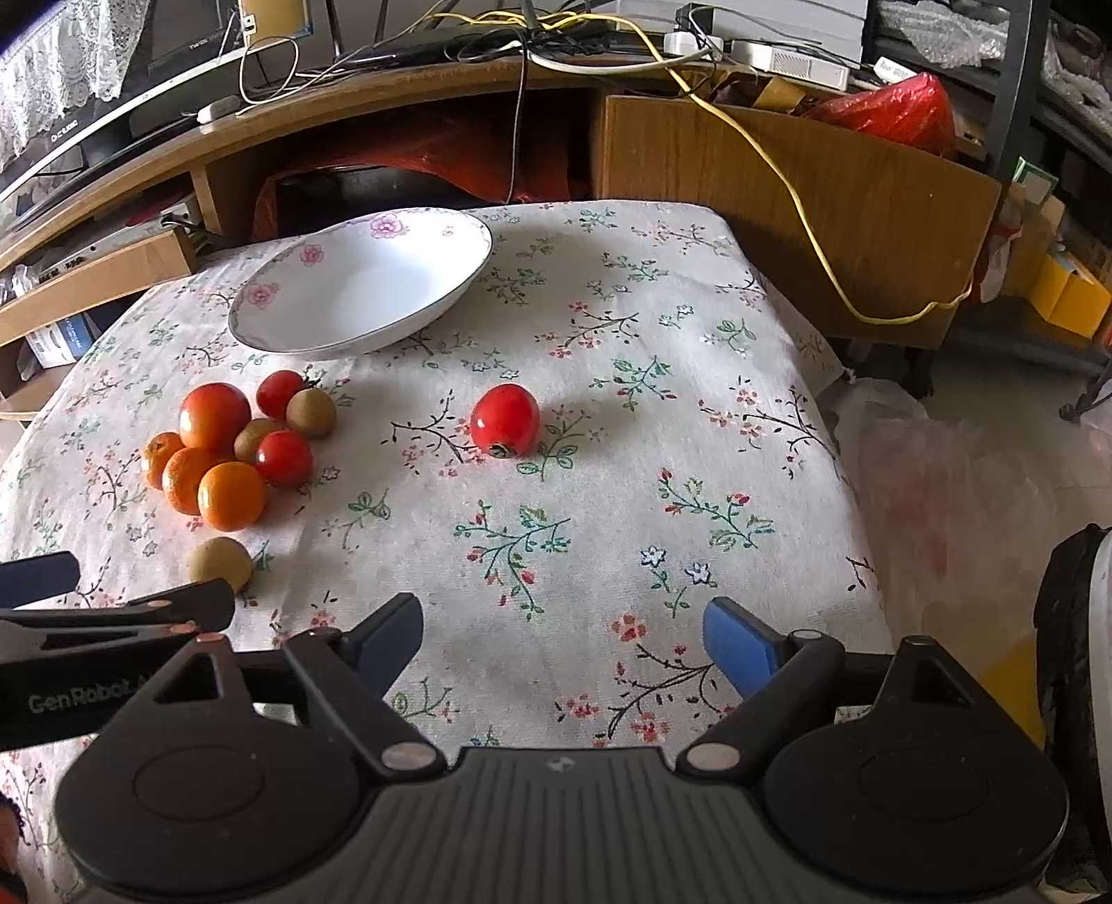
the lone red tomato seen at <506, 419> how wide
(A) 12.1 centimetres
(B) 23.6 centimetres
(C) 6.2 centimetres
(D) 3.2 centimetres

(D)

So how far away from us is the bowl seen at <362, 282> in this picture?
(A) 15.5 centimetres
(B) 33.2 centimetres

(B)

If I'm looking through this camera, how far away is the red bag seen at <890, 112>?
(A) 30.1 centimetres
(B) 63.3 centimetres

(A)

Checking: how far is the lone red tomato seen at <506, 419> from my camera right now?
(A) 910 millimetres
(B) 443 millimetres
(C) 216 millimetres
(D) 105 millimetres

(C)

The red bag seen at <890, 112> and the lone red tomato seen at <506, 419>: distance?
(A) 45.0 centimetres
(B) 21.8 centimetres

(A)

